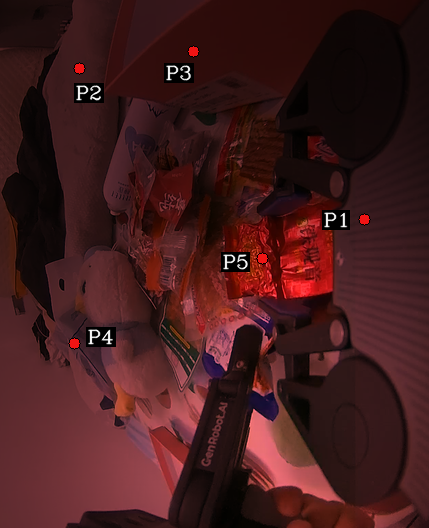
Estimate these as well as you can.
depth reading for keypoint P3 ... 107 mm
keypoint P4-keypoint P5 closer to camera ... Keypoint P5
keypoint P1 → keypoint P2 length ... 570 mm
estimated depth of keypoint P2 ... 342 mm
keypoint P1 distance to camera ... 48 mm
